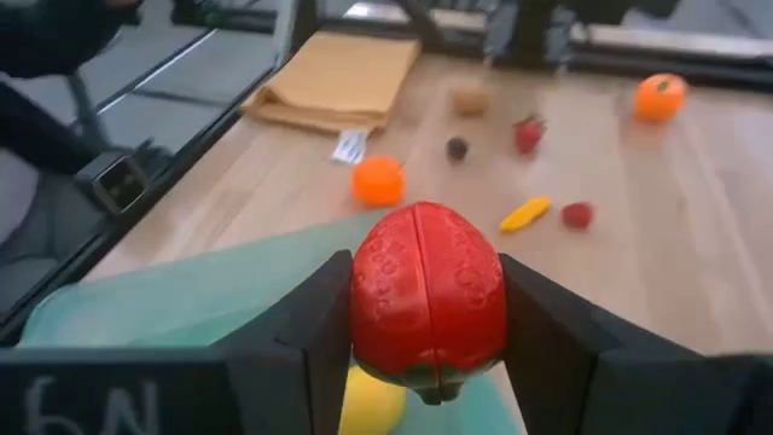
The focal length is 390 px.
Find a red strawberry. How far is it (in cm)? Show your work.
Pixel: (529, 128)
Edge pixels: (529, 116), (529, 152)
Apparent span = 152 - 116 = 36 px
True span: about 4.1 cm
Distance from the camera = focal length * true span / apparent span = 390 * 4.1 / 36 = 44.4 cm
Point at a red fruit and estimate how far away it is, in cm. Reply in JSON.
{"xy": [577, 212], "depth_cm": 36.4}
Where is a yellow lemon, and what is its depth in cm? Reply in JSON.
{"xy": [375, 398], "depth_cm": 22.4}
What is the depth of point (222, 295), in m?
0.32
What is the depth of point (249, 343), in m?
0.06
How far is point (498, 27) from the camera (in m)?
0.60
